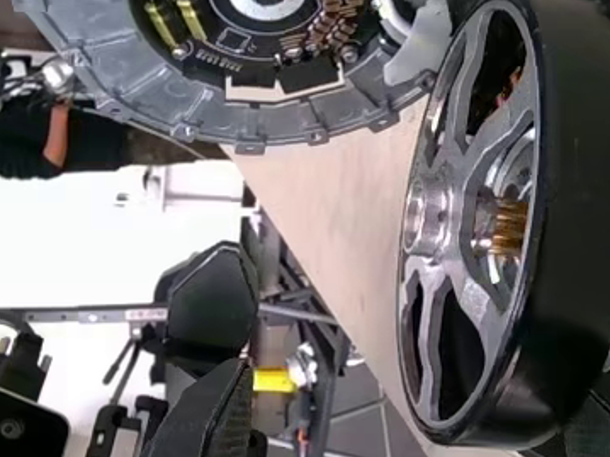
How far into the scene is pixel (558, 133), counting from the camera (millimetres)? 80
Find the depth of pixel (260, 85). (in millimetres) 158
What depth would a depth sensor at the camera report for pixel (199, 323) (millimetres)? 226
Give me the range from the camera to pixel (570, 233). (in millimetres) 79
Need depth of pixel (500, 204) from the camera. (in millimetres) 117
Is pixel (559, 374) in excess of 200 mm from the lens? nope
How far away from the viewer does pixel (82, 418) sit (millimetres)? 243
